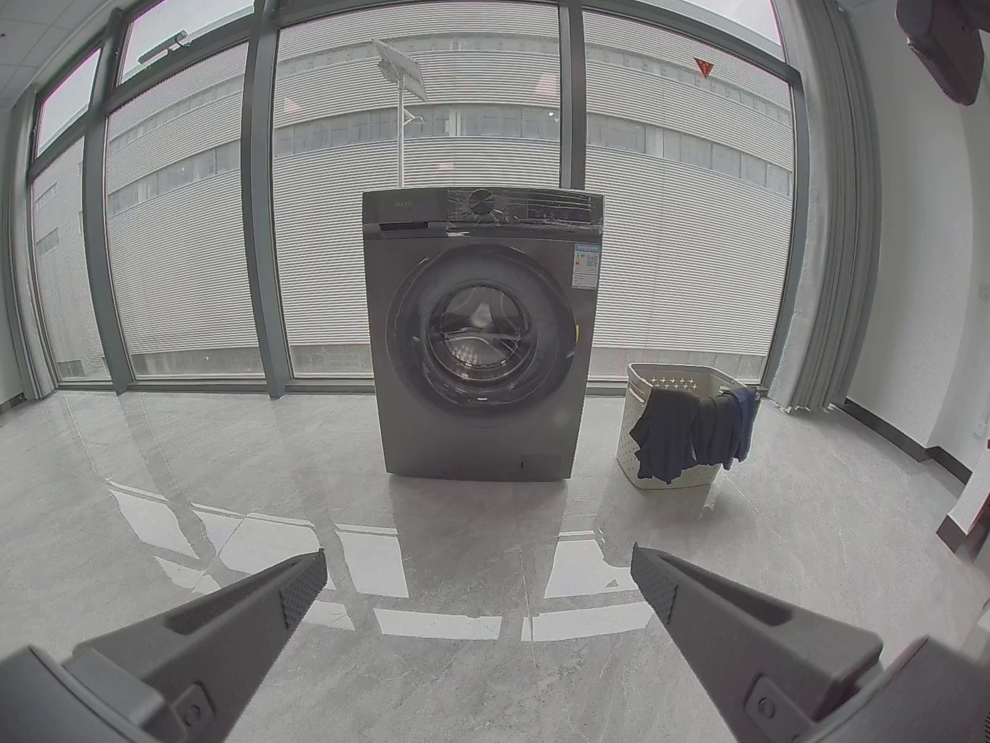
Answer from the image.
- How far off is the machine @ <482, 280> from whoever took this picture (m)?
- 0.773 meters
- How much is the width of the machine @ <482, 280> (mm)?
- 582 millimeters
